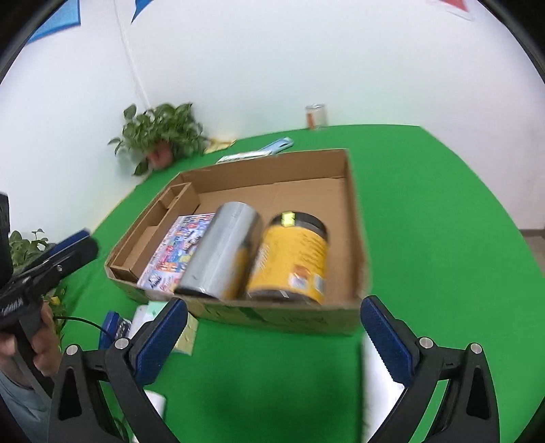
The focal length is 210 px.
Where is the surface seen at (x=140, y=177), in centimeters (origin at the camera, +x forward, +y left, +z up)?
(94.0, 72.8, 32.1)

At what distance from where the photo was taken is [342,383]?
184mm

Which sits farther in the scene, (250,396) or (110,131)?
(110,131)

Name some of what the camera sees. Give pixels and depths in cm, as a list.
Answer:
- silver can (217, 251): 27.0 cm
- yellow jar (293, 259): 23.2 cm

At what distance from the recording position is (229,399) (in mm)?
192

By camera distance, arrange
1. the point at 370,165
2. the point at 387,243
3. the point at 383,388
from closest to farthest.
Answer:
the point at 383,388, the point at 387,243, the point at 370,165

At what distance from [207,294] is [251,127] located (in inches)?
34.57

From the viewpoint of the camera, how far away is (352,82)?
646mm

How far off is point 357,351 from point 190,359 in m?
0.221

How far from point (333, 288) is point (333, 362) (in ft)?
0.334

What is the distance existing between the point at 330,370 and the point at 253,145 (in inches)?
32.21

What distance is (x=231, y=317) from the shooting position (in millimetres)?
245

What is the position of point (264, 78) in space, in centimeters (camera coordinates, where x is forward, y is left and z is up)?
(70.9, 3.9, 67.7)

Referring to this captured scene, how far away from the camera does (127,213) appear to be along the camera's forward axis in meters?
0.684

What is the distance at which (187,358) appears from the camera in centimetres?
24.0

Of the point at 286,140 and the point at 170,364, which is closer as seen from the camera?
the point at 170,364

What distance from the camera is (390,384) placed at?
0.477ft

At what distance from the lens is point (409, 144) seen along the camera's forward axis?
549 mm
